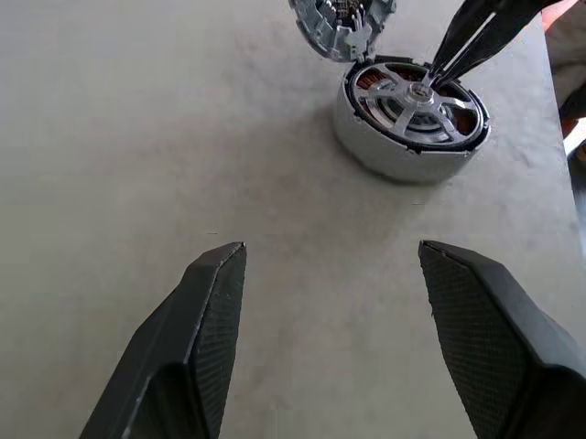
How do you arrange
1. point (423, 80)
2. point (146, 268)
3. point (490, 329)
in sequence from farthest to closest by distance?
point (423, 80), point (146, 268), point (490, 329)

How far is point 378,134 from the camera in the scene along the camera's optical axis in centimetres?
20.1

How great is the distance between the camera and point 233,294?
0.287 feet

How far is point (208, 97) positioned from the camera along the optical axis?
0.761 feet

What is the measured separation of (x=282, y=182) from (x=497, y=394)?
15.3 cm

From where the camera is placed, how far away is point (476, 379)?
2.84 inches

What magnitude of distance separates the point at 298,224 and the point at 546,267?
144mm

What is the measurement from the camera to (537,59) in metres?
0.348

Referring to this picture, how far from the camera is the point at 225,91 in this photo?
0.783 ft

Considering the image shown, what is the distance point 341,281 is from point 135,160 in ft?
0.412

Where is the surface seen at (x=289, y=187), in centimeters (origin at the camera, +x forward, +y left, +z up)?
(20.1, 0.2, 1.8)

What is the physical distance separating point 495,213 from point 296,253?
0.434 feet

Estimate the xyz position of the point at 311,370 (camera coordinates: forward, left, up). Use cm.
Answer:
(14.7, -0.7, -6.2)

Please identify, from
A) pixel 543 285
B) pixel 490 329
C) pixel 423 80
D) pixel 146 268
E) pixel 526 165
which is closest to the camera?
pixel 490 329

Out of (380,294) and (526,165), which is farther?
(526,165)

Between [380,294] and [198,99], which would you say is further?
[198,99]

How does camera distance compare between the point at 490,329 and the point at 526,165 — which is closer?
the point at 490,329

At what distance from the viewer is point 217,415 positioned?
0.069 meters

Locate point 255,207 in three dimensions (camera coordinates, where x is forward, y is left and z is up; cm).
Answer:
(18.9, 2.0, 0.7)

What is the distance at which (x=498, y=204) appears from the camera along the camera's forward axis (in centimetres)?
22.6

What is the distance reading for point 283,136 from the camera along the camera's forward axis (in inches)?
8.84

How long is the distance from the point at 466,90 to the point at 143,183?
0.206 m

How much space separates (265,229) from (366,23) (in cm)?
15.0
